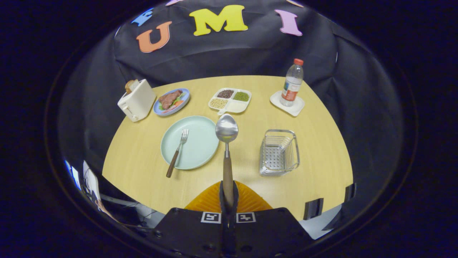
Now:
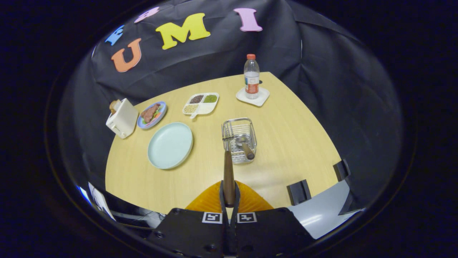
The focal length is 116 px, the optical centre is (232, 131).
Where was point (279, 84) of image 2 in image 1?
[313, 95]
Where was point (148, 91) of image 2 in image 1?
[170, 76]
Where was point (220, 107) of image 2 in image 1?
[252, 108]
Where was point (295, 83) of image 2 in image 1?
[322, 95]
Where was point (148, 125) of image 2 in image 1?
[165, 113]
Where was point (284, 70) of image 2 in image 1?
[315, 80]
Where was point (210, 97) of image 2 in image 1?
[242, 94]
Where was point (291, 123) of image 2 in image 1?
[321, 139]
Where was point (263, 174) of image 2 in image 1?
[288, 189]
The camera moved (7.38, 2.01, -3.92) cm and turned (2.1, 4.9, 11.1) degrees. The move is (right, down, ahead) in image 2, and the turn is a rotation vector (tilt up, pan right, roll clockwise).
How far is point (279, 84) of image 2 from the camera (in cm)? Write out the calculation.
Same point in image 1: (313, 95)
Lens distortion: too large to triangulate
Estimated depth ≈ 56.9 cm
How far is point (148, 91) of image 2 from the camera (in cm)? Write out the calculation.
Same point in image 1: (170, 76)
Lens distortion: too large to triangulate
Estimated depth ≈ 73.1 cm
